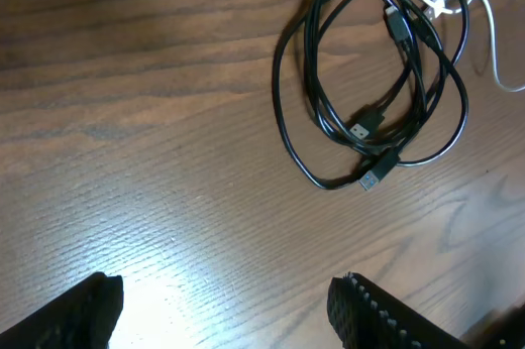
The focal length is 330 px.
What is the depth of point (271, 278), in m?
0.25
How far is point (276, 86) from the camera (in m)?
0.23
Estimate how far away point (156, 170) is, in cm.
20.4
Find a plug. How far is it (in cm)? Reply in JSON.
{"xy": [374, 176], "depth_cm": 26.7}
